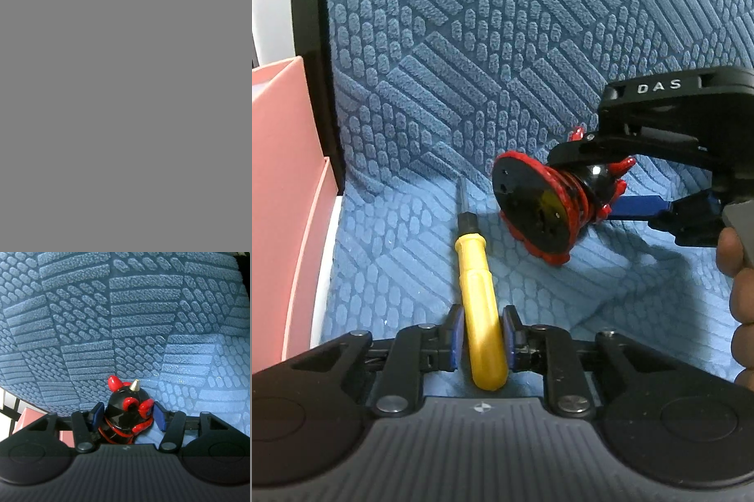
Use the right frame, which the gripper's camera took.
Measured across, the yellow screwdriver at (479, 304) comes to 18 mm.
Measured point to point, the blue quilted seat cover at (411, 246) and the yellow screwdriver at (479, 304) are 72 mm apart.
